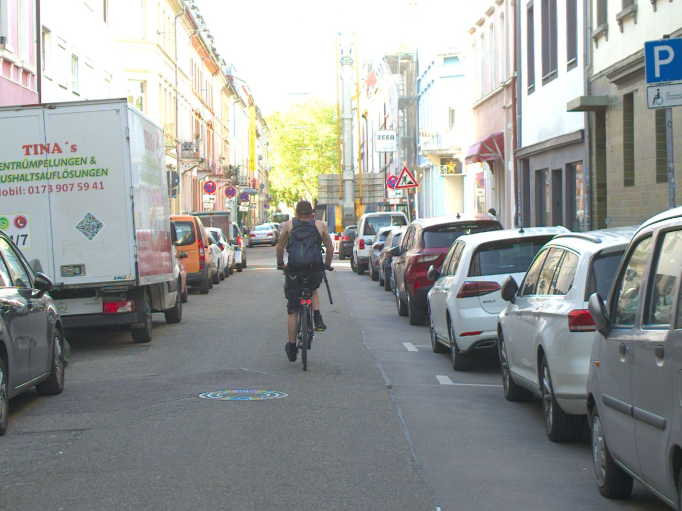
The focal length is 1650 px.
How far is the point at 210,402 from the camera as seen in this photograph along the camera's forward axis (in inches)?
540

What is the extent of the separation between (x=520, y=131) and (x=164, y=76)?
28335 millimetres

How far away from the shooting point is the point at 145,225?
69.0 ft

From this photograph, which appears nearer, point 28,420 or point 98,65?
point 28,420

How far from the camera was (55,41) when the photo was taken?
39903mm

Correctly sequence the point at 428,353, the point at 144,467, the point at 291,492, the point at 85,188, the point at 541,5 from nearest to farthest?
the point at 291,492
the point at 144,467
the point at 428,353
the point at 85,188
the point at 541,5

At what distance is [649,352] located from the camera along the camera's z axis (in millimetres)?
7989

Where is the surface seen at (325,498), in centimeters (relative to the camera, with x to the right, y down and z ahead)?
(-8, 132, 902)

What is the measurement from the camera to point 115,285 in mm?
21078

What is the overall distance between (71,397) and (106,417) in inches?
66.9

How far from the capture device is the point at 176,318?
26.9 metres

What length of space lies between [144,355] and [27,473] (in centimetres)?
956

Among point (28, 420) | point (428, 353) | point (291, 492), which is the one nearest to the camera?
point (291, 492)

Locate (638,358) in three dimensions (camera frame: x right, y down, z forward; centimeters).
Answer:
(146, 50, 812)

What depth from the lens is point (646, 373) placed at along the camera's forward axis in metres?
7.89

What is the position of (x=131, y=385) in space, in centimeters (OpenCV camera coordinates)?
(-196, 122, 1541)

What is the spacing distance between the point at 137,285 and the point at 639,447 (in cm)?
1342

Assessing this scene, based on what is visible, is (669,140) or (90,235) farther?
(669,140)

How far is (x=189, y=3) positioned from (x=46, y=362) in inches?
2597

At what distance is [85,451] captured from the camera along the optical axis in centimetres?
1112

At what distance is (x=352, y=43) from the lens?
7802 cm

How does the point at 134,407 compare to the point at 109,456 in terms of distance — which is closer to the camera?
the point at 109,456

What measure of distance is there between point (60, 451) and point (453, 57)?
6018 cm
